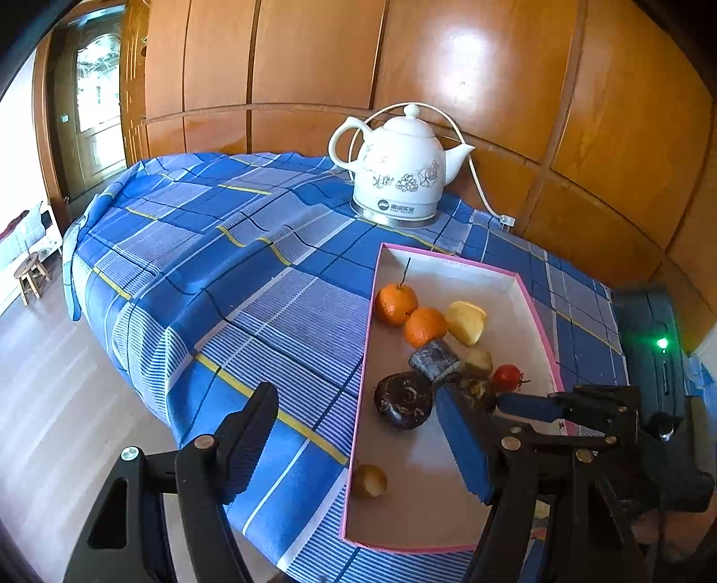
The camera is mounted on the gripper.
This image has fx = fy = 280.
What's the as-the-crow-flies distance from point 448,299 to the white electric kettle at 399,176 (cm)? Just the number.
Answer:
19.8
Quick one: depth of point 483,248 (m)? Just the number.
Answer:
0.407
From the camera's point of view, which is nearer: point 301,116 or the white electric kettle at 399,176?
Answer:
white electric kettle at 399,176
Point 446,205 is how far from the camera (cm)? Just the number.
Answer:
52.9
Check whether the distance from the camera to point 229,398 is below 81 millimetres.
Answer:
no
